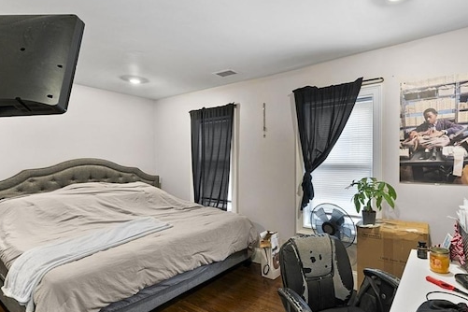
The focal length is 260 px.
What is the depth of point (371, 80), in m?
2.643
